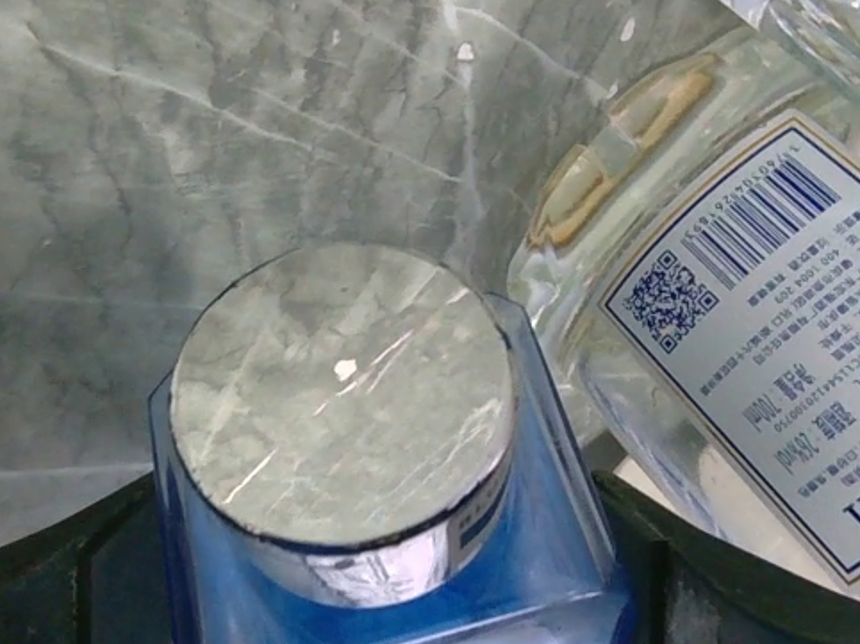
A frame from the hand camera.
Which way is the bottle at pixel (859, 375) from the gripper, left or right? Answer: I'm going with right.
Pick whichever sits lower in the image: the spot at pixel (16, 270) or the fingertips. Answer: In the image, the fingertips appear lower than the spot at pixel (16, 270).
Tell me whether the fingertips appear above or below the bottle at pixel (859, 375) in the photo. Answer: In the photo, the fingertips are below the bottle at pixel (859, 375).
